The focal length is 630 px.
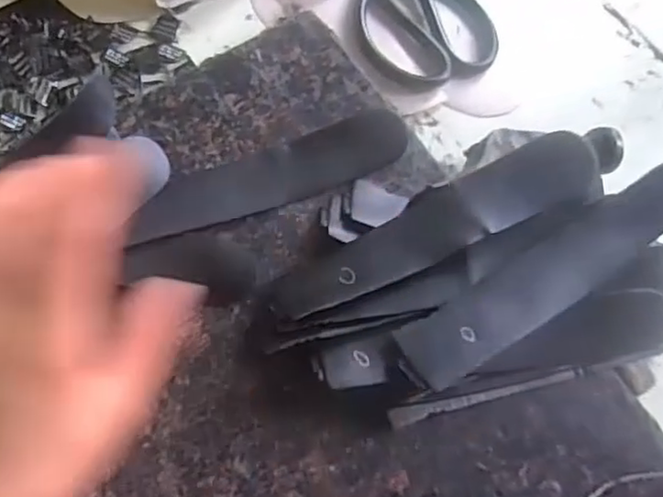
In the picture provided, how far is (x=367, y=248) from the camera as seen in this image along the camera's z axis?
360mm

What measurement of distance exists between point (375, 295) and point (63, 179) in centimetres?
17.5

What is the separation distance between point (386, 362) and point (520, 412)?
86mm

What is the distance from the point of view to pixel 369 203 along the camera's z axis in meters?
0.379

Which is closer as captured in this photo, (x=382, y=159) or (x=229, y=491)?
(x=229, y=491)

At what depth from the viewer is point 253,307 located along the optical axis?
354 mm

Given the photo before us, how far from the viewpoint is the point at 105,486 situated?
314 millimetres

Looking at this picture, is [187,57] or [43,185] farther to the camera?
[187,57]

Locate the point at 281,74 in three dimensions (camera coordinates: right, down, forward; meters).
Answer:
(-0.033, -0.113, 0.402)

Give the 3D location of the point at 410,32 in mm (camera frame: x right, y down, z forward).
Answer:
(54, -155, 453)

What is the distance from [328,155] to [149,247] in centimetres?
12.1

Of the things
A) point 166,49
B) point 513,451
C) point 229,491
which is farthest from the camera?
point 166,49

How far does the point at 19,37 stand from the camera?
0.388m

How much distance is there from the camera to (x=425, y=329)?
341mm

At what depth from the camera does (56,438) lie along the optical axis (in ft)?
0.788

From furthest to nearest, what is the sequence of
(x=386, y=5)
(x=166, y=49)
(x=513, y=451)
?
(x=386, y=5) → (x=166, y=49) → (x=513, y=451)

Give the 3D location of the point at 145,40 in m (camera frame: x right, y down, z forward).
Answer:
(-0.130, -0.144, 0.413)

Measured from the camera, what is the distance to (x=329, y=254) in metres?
0.364

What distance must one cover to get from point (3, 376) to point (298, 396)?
0.163 m

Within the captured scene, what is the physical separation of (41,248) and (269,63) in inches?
8.79

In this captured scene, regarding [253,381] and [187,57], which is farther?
[187,57]

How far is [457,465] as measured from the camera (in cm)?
35.5

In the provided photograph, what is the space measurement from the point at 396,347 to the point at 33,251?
0.186 meters
